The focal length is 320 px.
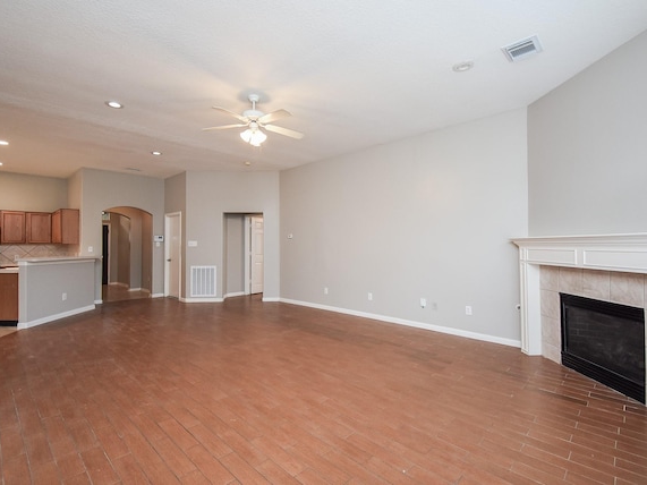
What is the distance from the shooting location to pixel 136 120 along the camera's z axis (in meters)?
4.33

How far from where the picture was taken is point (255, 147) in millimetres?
5603

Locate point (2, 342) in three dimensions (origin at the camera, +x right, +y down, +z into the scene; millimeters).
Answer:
(-4295, 1343, 4215)

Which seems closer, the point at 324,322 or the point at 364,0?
the point at 364,0

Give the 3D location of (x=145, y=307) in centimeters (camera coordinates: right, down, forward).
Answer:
(-372, 136, 660)

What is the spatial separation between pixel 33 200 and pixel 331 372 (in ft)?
27.4

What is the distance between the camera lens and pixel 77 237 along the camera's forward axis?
686cm

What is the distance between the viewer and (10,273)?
4991mm

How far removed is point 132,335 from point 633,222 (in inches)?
232

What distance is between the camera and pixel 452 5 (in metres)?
2.30

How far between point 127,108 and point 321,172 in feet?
11.4

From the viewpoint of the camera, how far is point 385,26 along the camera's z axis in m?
2.50

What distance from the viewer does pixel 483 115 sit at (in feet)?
13.8

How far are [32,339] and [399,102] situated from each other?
583 cm

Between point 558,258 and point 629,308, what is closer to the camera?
point 629,308

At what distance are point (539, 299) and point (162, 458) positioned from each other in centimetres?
405

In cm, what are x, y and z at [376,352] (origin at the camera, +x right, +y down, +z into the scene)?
(64, 134, 385)

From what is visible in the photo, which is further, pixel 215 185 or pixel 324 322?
pixel 215 185

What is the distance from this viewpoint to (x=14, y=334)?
15.1 feet

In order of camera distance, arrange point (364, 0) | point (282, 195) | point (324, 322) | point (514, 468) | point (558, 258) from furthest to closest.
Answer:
point (282, 195) > point (324, 322) > point (558, 258) > point (364, 0) > point (514, 468)

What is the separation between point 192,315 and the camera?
19.2 ft

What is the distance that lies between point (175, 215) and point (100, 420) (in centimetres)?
615

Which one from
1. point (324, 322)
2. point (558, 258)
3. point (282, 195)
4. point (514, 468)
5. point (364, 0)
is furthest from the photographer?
point (282, 195)
